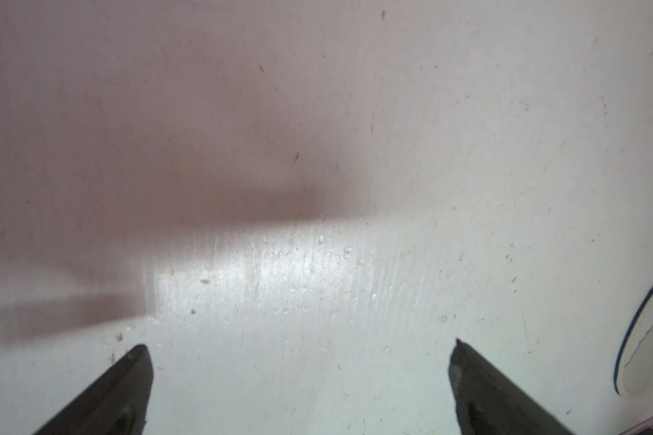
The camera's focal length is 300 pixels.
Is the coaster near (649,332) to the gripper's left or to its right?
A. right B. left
A
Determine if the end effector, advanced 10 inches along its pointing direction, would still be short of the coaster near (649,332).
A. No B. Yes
A
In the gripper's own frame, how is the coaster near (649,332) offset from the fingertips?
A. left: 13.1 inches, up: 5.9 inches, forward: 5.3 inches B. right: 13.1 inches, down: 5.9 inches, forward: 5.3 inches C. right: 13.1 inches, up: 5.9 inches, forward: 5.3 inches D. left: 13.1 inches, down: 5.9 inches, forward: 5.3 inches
B
